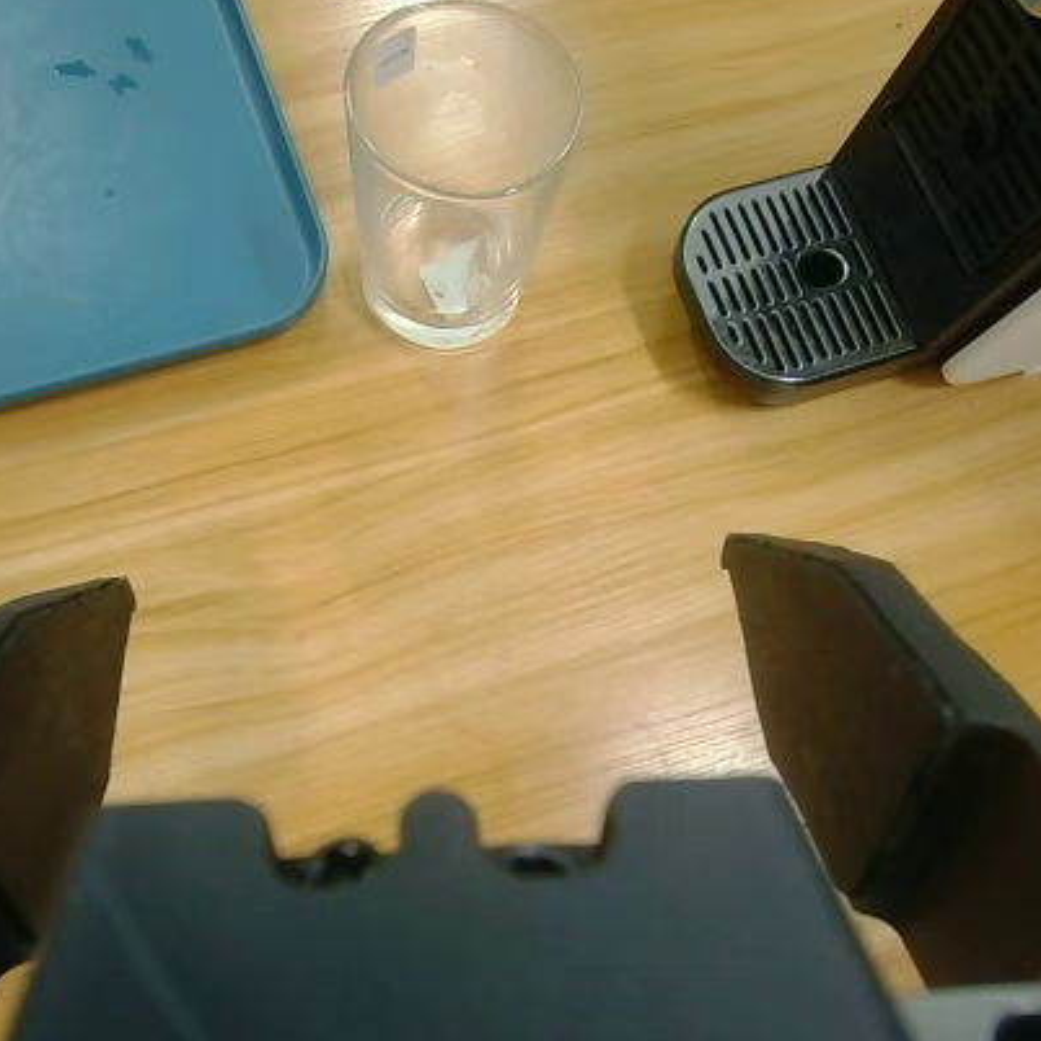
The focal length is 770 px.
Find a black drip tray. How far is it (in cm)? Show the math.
Pixel: (775, 265)
Edge pixels: (736, 189), (832, 381)
Size in the image = √((832 - 736)² + (381 - 189)²) = 215 px
Actual size ≈ 8.4 cm
Depth = focal length · actual size / size in the image = 770 · 8.4 / 215 = 30.1 cm
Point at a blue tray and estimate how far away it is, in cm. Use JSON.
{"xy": [78, 198], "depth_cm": 30.3}
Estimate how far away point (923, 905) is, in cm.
8.2
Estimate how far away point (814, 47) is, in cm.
34.4
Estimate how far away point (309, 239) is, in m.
0.303
